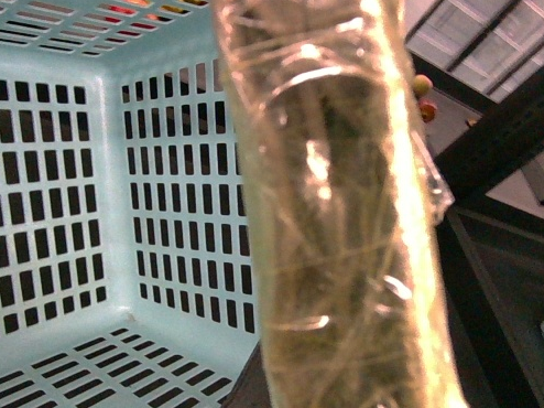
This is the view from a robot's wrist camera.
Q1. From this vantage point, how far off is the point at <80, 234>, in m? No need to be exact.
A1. ~0.34 meters

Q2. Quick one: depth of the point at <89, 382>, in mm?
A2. ~289 millimeters

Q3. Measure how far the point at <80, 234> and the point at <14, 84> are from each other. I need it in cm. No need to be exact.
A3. ~12 centimeters

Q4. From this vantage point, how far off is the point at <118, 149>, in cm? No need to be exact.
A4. ~35 centimeters

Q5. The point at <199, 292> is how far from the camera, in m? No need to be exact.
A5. ~0.33 meters

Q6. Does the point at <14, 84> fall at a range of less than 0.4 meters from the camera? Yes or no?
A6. yes

